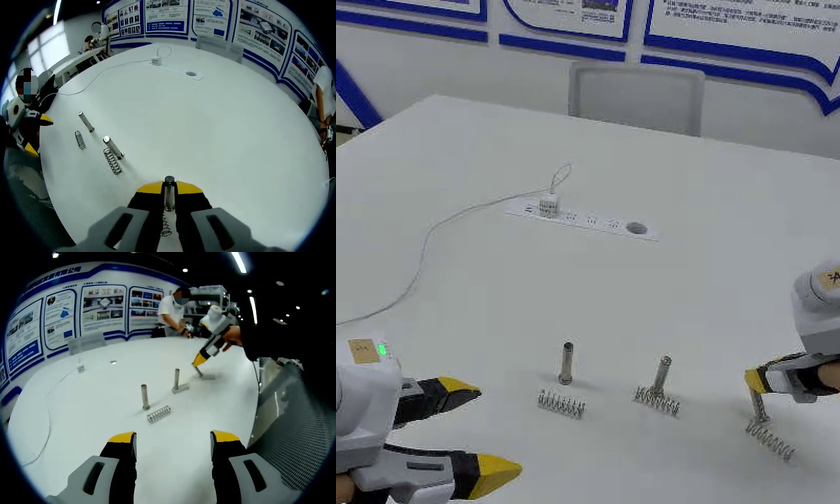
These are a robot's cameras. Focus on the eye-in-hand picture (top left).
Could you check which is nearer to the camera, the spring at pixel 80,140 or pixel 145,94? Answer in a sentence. Depth-wise, of the spring at pixel 80,140 and pixel 145,94, the nearer is the spring at pixel 80,140.
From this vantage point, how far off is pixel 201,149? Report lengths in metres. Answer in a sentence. Pixel 201,149 is at a depth of 0.197 m.
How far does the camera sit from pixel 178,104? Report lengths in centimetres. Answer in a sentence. From the viewpoint of this photo, pixel 178,104 is 27.0 cm away.
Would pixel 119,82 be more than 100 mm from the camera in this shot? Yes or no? yes
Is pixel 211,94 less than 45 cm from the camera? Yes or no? yes
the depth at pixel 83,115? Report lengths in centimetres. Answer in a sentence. Seen from the camera, pixel 83,115 lies at a depth of 17.7 cm.
